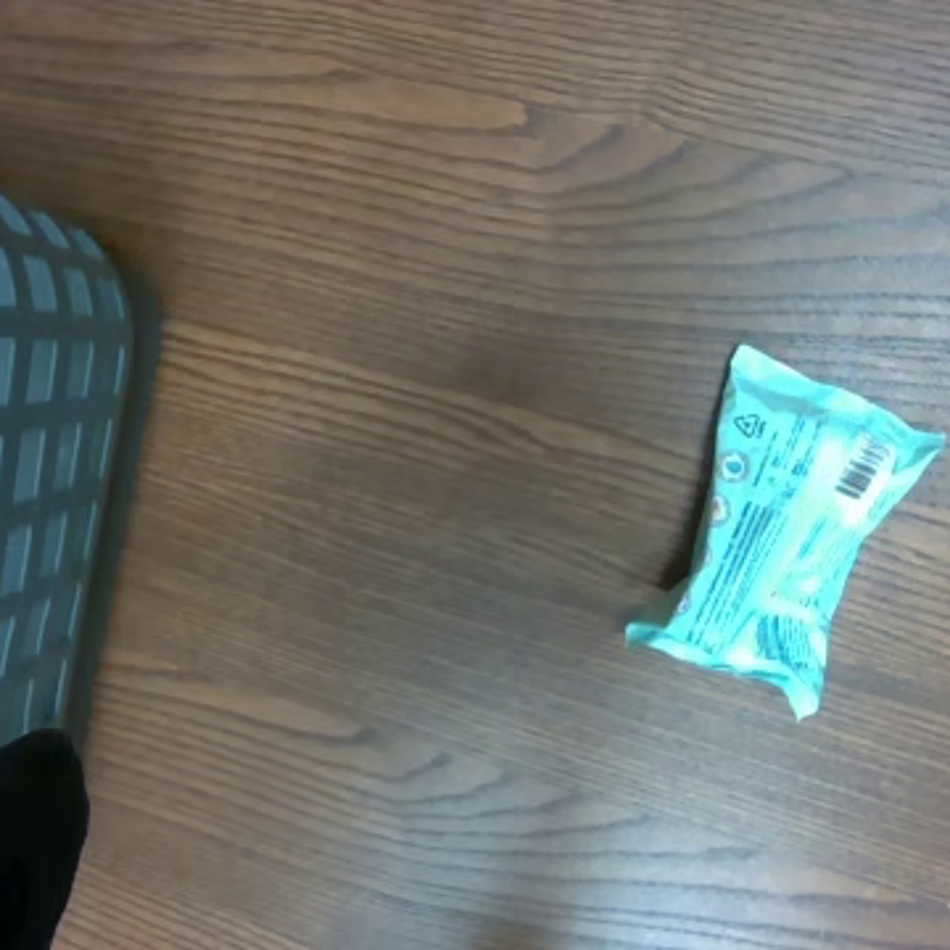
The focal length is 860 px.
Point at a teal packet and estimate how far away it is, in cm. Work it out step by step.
Location: (822, 460)
Edge pixels: (713, 669), (841, 391)
Size in pixels = √((841 - 713)² + (669 - 391)²) = 306 px
Actual size ≈ 12.1 cm
Depth = focal length × actual size / size in pixels = 860 × 12.1 / 306 = 34.0 cm
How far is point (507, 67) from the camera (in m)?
0.355
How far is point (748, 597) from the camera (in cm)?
33.0
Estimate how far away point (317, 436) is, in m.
0.389
